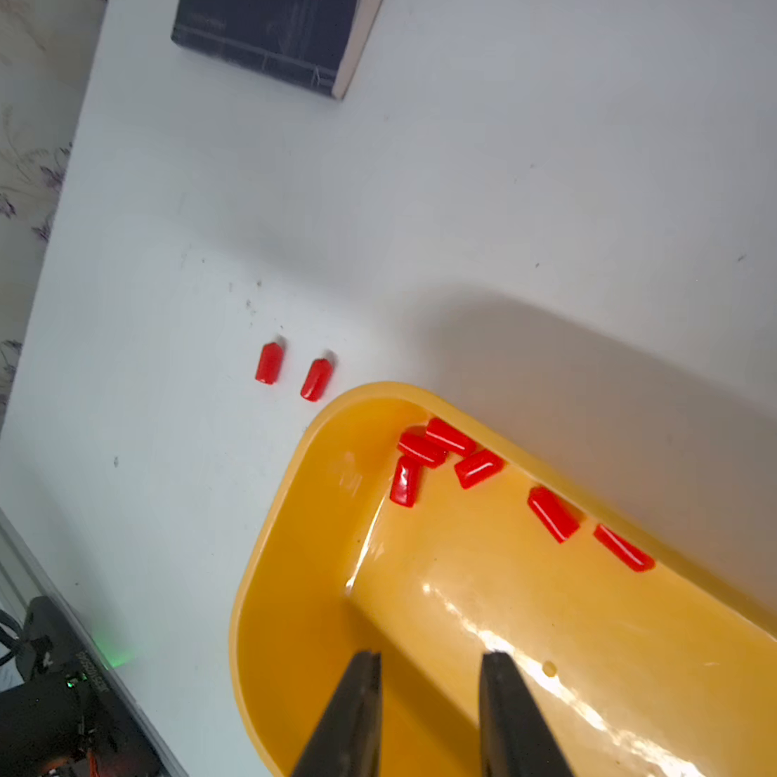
Measured against the claw, the yellow tray at (709,717) lies right.
The distance from the fingertips to the dark booklet at (293,35) is 327 millimeters.
Looking through the wrist camera, the vertical separation between the gripper's forward line and the yellow tray at (709,717) is 86 millimeters down.
To be level with the yellow tray at (709,717), the gripper must still advance 47 millimeters.
